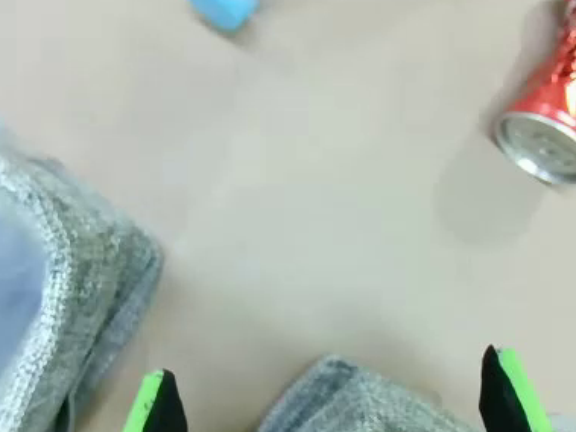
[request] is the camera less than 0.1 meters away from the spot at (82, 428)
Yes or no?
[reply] No
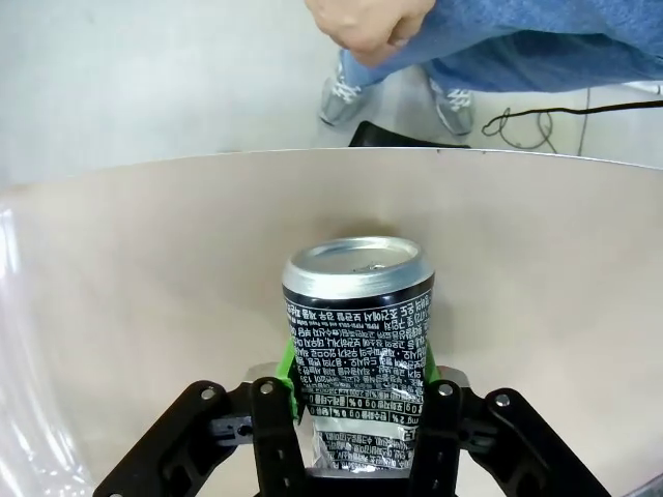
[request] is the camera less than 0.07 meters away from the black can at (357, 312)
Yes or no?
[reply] No
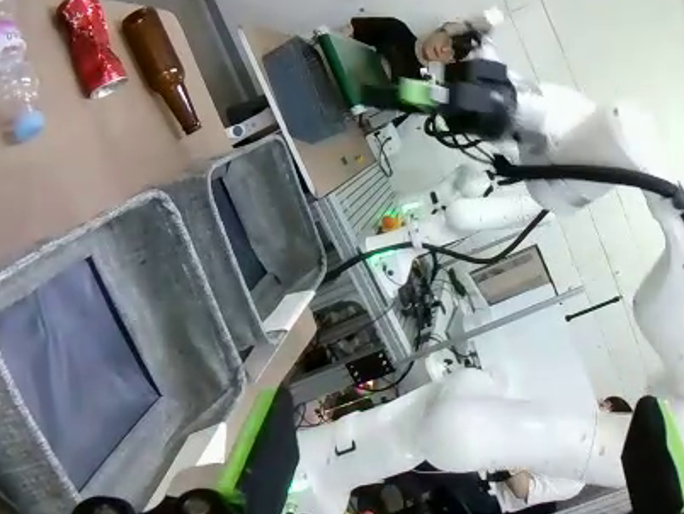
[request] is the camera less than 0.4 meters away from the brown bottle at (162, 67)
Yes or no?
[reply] No
